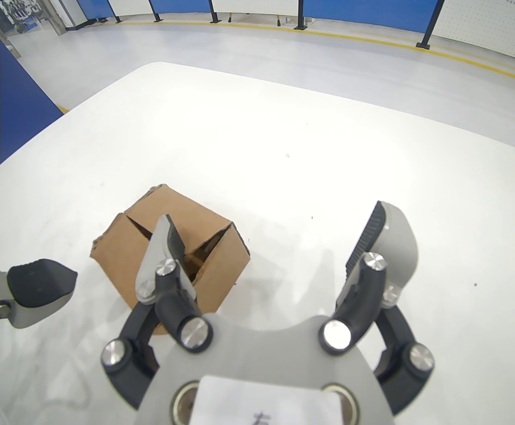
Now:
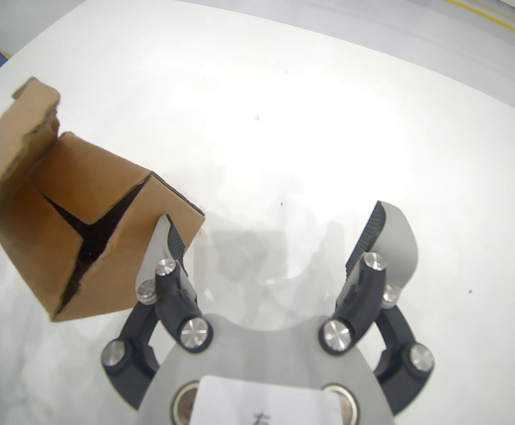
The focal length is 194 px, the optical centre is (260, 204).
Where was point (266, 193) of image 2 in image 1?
[292, 218]
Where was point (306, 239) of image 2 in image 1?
[327, 254]
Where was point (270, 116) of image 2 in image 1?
[291, 162]
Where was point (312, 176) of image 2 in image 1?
[327, 205]
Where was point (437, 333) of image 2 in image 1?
[447, 332]
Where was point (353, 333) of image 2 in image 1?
on the gripper
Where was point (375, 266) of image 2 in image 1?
on the gripper
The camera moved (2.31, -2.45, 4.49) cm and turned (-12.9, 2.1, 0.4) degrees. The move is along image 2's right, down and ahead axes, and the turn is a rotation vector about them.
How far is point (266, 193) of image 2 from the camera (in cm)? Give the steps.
Match in image 1: (292, 218)
Lens distortion: small
Without the rotation = (292, 218) rotated by (12.9, -2.1, -0.4) degrees = (285, 174)
Disparity in x = 285 - 266 = 19 px
Pixels from centre = 285 - 260 = 25 px
Depth = (focal length · move right - pixels from centre · move ahead) / disparity = (194 · 2.31 - 25 · 4.49) / 19 = (448.14 - 112.25) / 19 = 335.89 / 19 = 17.7 cm
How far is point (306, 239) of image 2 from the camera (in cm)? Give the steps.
Match in image 1: (327, 254)
Lens distortion: small
Without the rotation = (327, 254) rotated by (12.9, -2.1, -0.4) degrees = (317, 209)
Disparity in y = 209 - 239 = -30 px
Pixels from centre = 209 - 204 = 5 px
Depth = (focal length · move down - pixels from centre · move ahead) / disparity = (194 · (-2.45) - 5 · 4.49) / (-30) = (-475.3 - 22.45) / (-30) = -497.75 / (-30) = 16.6 cm
